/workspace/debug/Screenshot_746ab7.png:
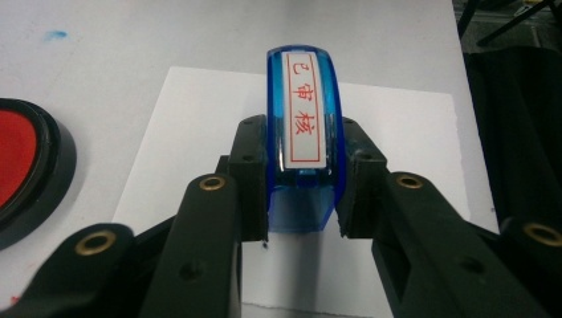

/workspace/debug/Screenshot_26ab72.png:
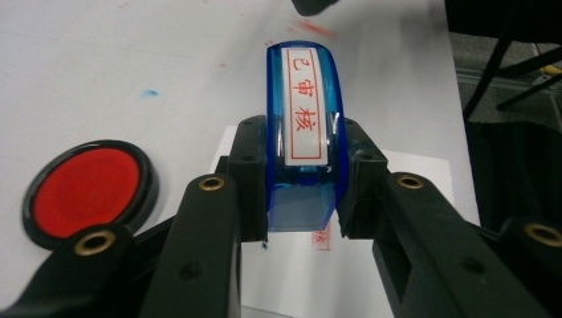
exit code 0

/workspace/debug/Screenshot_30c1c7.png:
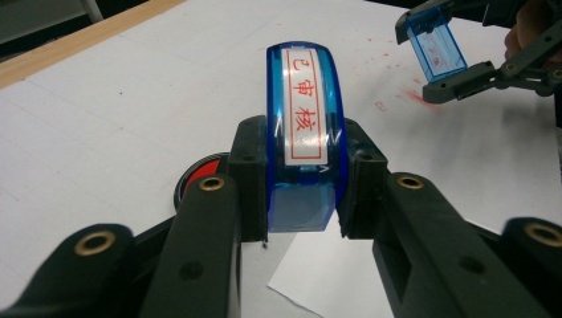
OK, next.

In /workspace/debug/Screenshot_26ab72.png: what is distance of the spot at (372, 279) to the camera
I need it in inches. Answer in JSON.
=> {"result_in": 5.7}
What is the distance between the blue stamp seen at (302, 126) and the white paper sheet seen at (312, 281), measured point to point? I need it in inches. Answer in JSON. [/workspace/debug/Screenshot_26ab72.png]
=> {"result_in": 3.5}
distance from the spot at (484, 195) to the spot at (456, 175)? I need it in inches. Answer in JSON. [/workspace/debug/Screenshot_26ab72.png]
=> {"result_in": 4.0}
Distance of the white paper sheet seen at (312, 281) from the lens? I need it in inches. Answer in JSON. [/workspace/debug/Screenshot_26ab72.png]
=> {"result_in": 5.6}
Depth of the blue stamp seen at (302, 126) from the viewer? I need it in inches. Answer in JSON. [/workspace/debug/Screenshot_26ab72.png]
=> {"result_in": 3.6}
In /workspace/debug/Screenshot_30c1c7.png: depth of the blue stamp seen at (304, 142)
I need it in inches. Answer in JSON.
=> {"result_in": 3.6}
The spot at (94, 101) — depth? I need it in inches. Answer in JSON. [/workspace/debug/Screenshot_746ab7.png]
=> {"result_in": 5.7}
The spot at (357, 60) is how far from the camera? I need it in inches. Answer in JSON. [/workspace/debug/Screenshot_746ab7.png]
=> {"result_in": 6.1}
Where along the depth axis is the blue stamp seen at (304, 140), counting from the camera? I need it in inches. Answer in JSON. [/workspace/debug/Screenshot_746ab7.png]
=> {"result_in": 3.6}
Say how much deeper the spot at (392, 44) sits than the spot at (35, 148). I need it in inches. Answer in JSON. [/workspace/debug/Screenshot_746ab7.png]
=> {"result_in": 1.6}
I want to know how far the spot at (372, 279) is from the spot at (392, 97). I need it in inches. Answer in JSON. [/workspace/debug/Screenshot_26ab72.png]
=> {"result_in": 5.2}
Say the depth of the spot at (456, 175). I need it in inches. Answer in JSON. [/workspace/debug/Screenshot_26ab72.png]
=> {"result_in": 6.9}
